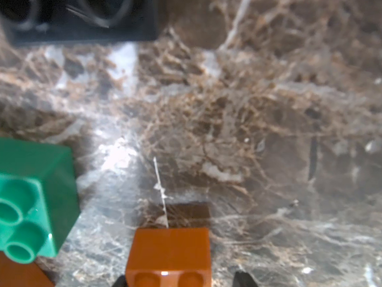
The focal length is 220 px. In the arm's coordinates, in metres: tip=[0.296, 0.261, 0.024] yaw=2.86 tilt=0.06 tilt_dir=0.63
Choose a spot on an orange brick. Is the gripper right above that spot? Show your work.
Orange brick: pixel (169, 250)
Spot straight below the gripper: (185, 285)
Gap right in the picture ≈ -0.007 m
Gap up in the picture ≈ 0.017 m
Picture right, in the arm's axes = (cos(yaw), sin(yaw)) = (cos(2.86), sin(2.86)) = (-0.961, 0.278)
Picture up, in the arm's axes = (-sin(yaw), cos(yaw)) = (-0.278, -0.961)
Move = gap right * picture right + gap up * picture up = -0.007 * (-0.961, 0.278) + 0.017 * (-0.278, -0.961) = (0.002, -0.018) m
New position = tip + move = (0.296, 0.261) + (0.002, -0.018) = (0.298, 0.243) m
Length of the move = sqrt(0.002^2 + (-0.018)^2) = 0.018 m
Lined up (within 0.02 m)? 0.018 < 0.02, so yes
